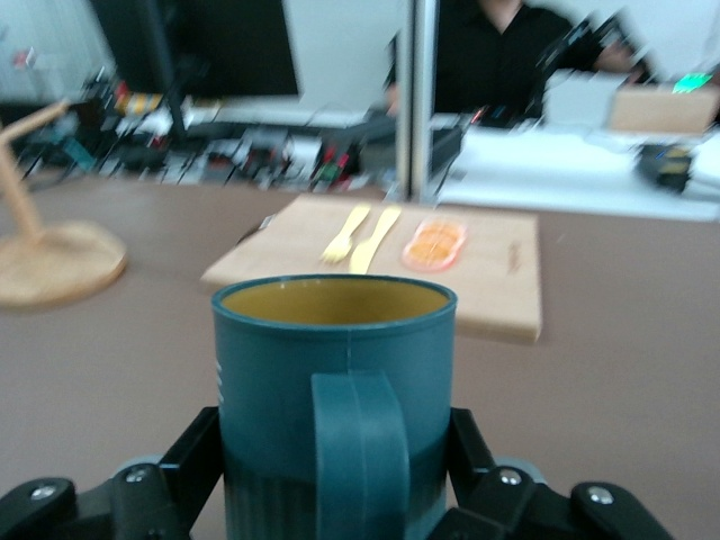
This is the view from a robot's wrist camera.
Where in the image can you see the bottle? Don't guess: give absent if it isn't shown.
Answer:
absent
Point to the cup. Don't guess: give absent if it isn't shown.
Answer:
(338, 371)
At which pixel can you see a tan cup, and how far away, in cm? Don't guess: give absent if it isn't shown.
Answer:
absent
